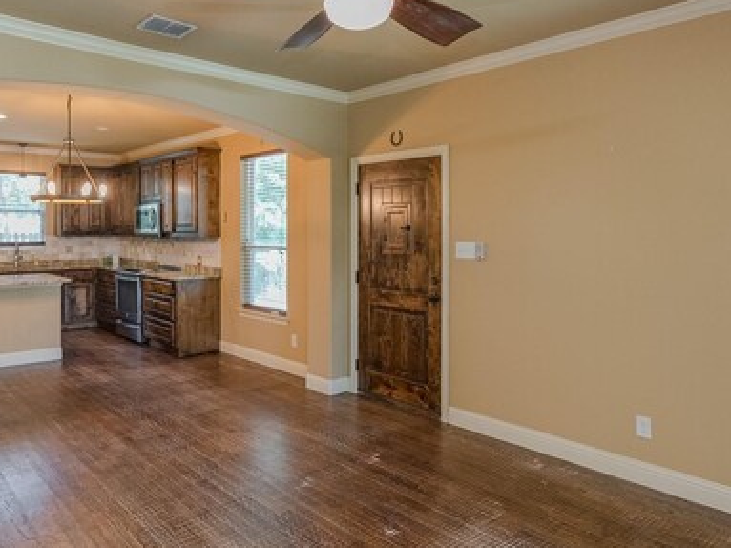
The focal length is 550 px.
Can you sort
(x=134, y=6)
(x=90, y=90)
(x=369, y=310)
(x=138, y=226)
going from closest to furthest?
(x=134, y=6) < (x=90, y=90) < (x=369, y=310) < (x=138, y=226)

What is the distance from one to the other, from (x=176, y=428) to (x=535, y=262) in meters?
2.91

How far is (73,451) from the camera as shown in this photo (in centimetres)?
367

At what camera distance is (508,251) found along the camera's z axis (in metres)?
4.11

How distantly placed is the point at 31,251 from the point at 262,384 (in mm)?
5028

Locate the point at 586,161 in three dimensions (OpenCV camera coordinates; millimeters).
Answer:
(1413, -746, 3693)

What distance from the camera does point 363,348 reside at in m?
5.17

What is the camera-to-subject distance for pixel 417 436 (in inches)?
167

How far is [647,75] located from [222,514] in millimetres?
3527

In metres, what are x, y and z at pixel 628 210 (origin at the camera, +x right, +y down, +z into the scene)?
(1.59, -0.40, 3.55)

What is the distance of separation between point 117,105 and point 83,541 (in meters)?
4.01

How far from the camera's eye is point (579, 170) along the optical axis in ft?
12.2

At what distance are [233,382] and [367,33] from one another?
353cm

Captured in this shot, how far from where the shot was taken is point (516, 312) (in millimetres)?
4110

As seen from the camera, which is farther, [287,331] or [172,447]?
[287,331]

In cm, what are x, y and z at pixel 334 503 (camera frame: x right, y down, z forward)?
(-19, 127, 317)

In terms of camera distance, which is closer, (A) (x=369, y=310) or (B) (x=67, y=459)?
(B) (x=67, y=459)

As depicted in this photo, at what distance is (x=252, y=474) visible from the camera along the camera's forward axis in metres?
3.46

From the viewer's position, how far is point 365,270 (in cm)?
507

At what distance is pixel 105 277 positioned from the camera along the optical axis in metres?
7.94

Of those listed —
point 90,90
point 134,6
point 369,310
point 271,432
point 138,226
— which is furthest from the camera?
point 138,226

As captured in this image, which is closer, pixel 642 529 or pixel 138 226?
pixel 642 529

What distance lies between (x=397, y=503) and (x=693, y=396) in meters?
1.78
